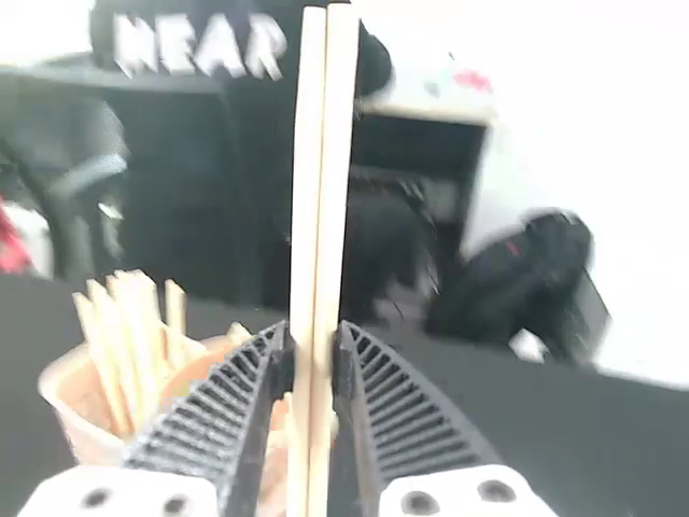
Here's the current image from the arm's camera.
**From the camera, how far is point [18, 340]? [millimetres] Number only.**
488

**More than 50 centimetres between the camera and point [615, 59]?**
Yes

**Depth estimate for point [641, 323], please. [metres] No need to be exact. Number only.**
1.35

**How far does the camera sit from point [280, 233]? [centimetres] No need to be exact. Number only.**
78

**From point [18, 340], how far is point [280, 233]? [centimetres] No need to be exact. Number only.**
39

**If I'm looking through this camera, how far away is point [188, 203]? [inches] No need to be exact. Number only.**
29

